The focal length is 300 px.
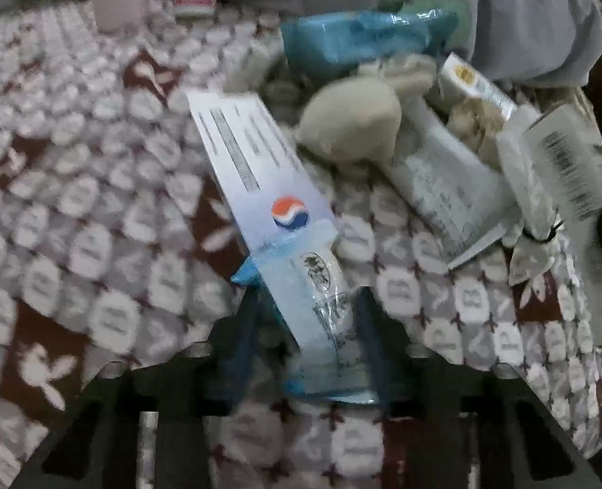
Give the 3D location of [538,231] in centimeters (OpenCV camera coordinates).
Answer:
(14.1, -0.5, 13.7)

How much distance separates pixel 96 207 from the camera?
0.14 meters

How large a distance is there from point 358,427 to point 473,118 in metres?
0.20

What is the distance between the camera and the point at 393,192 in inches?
7.22

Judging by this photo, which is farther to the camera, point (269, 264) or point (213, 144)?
point (213, 144)

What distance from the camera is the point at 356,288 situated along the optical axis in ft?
0.50

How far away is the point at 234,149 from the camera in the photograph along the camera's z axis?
5.81 inches

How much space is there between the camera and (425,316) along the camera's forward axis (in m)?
0.15

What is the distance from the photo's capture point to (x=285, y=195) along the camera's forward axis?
5.62 inches

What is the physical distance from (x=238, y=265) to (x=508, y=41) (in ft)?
1.07

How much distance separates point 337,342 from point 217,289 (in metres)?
0.06

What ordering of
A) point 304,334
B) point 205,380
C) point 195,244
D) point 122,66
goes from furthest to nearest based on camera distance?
point 122,66 > point 195,244 > point 304,334 > point 205,380

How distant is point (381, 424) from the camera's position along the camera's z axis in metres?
0.12

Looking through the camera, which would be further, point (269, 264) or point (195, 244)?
point (195, 244)

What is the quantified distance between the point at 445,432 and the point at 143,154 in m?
0.19

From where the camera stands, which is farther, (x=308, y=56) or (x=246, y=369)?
(x=308, y=56)

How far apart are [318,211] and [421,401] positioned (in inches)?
3.91

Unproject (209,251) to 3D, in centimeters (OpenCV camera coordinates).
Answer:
(-4.4, 0.4, 14.1)

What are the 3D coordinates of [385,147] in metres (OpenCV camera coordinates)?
(0.048, -0.055, 0.160)

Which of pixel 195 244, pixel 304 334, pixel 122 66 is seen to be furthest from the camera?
pixel 122 66

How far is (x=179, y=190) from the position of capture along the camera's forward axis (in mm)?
152

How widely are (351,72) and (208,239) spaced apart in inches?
5.44

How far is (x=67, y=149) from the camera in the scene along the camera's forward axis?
0.492ft
